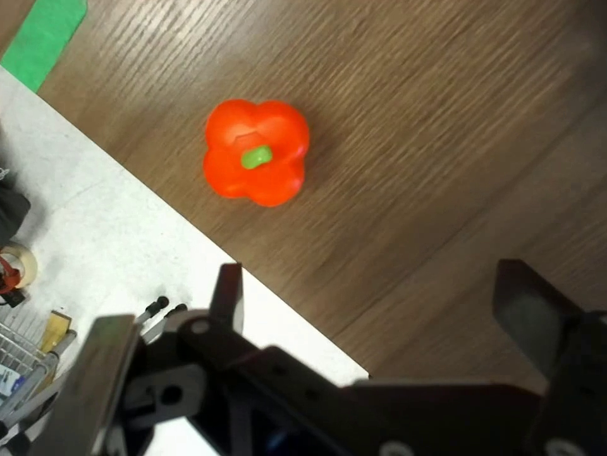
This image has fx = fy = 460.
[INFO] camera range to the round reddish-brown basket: No round reddish-brown basket visible
[INFO] depth separation the bell pepper located at [265, 142] to the point at [351, 372]: 0.955 metres
[INFO] the point at [270, 286] depth: 0.283 metres
